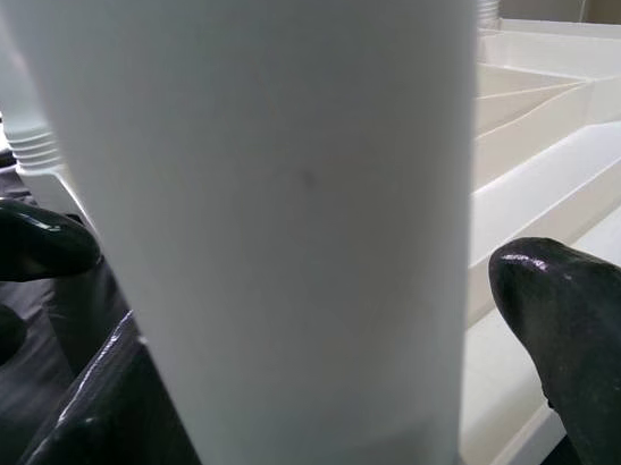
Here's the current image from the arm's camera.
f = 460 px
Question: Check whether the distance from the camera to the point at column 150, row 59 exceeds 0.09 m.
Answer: nope

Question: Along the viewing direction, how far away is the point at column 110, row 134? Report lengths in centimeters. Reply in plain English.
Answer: The distance from the camera to the point at column 110, row 134 is 6.7 cm.

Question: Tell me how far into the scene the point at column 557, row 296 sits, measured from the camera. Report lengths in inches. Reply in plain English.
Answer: The camera is separated from the point at column 557, row 296 by 3.0 in.

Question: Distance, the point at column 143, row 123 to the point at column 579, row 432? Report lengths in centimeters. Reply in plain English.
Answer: Straight-line distance, the point at column 143, row 123 to the point at column 579, row 432: 7.9 cm.

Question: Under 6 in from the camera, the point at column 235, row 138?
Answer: yep

